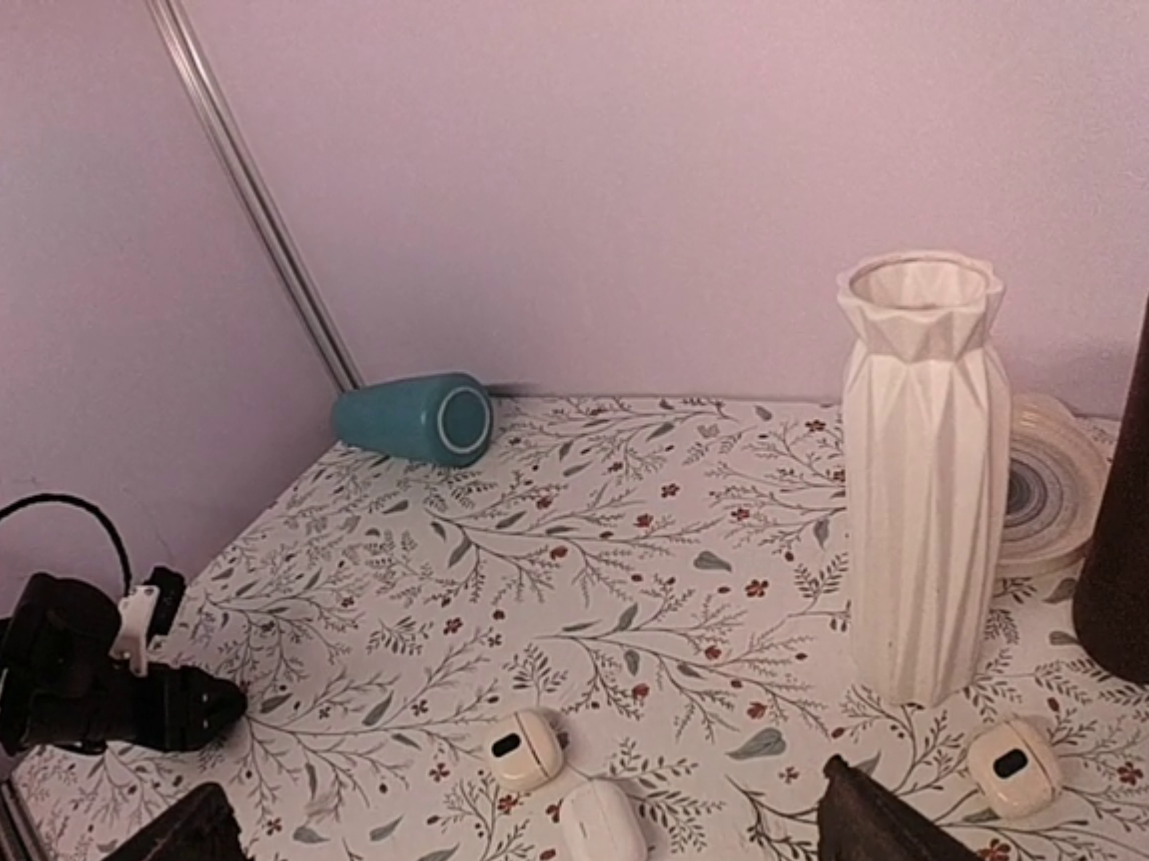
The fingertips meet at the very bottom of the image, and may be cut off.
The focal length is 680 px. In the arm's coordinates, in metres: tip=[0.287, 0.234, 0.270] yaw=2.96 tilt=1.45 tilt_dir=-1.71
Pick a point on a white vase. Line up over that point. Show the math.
White vase: at (928, 390)
Spot straight below the gripper: below the image
Error right in the image ≈ 0.144 m
Error up in the image ≈ 0.155 m
Image right, in the arm's axes = (cos(yaw), sin(yaw)) = (cos(2.96), sin(2.96)) = (-0.984, 0.181)
Image up, in the arm's axes = (-sin(yaw), cos(yaw)) = (-0.181, -0.984)
Move = error right * image right + error up * image up = 0.144 * (-0.984, 0.181) + 0.155 * (-0.181, -0.984) = (-0.170, -0.126) m
Goal = tip + move = (0.287, 0.234) + (-0.170, -0.126) = (0.117, 0.108) m
Length of the move = sqrt((-0.170)^2 + (-0.126)^2) = 0.212 m
Lined up already (within 0.02 m)? 0.212 >= 0.02, so no
